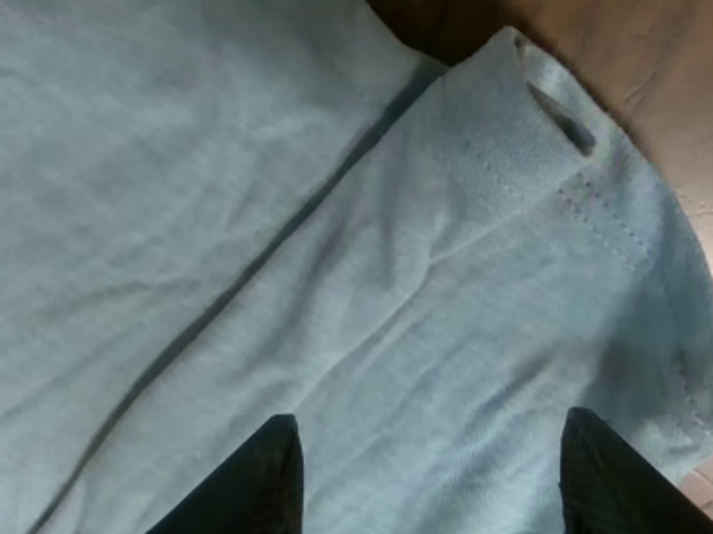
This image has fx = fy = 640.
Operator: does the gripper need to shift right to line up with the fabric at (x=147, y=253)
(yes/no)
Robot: No
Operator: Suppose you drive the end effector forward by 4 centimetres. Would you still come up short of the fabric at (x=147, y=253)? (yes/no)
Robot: Yes
